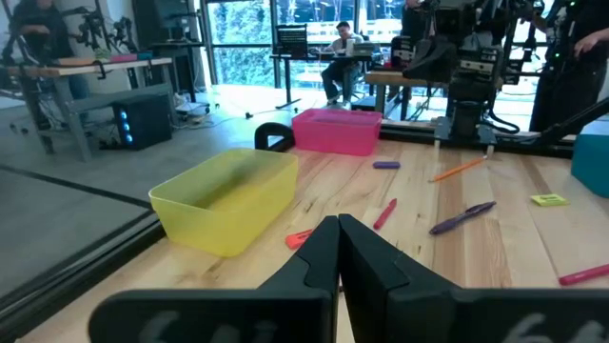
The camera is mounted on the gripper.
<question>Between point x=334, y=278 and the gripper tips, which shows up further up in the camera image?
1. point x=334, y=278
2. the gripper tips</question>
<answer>2</answer>
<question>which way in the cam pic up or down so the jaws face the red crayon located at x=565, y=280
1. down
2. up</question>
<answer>1</answer>
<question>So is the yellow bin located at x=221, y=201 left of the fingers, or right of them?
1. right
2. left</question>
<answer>2</answer>
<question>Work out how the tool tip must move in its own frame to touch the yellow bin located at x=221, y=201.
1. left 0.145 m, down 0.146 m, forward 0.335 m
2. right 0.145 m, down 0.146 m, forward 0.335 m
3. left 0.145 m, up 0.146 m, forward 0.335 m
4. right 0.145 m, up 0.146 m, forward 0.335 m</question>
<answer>1</answer>
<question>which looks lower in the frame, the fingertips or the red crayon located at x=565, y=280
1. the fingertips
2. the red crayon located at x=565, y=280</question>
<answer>2</answer>
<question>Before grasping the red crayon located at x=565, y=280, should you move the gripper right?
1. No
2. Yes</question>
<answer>2</answer>
